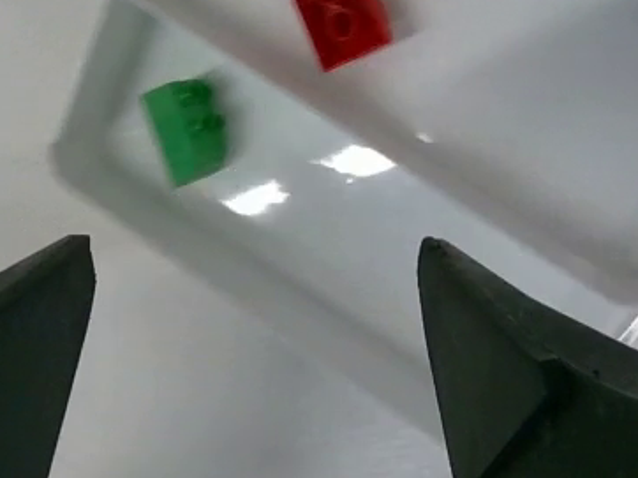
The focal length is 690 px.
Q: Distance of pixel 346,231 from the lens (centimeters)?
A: The depth is 33.4 centimeters.
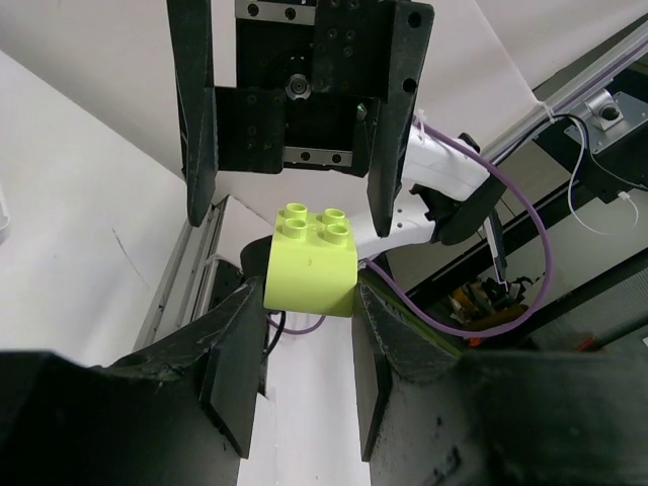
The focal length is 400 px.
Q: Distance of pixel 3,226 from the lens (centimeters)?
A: The depth is 37.8 centimeters.
